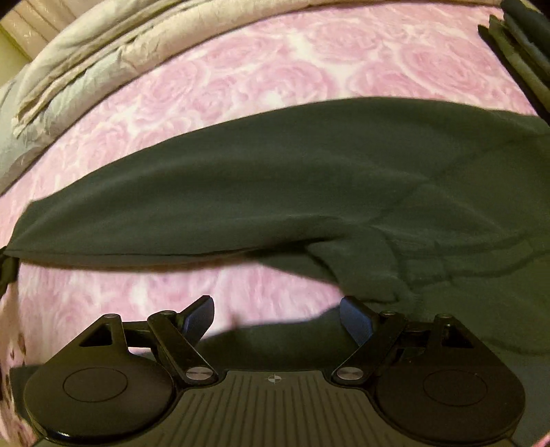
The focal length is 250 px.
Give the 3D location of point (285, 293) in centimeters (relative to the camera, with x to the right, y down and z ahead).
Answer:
(0.9, 3.8, 19.5)

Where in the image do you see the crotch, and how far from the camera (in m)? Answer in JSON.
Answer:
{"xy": [361, 272], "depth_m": 0.159}

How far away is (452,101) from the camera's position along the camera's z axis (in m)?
0.217

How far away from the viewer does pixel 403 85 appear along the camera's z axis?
0.237 metres

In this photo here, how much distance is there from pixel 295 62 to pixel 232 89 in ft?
0.300

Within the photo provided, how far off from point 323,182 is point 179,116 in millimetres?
234

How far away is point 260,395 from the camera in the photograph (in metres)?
0.052

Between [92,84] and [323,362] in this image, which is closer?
[323,362]

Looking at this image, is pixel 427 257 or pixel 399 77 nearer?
pixel 427 257

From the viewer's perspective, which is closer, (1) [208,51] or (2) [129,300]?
(2) [129,300]

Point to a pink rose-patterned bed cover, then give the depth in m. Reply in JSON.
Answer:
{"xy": [275, 76], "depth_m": 0.281}

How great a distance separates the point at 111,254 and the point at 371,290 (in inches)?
9.66

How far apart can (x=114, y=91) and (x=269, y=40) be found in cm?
31.3

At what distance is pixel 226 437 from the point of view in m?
0.039

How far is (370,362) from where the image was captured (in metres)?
0.063

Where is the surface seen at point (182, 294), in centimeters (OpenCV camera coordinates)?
(-7.9, 4.6, 21.8)

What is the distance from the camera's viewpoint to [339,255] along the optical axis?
0.166 m

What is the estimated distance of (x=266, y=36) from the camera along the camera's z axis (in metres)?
0.320

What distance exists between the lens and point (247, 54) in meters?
0.312
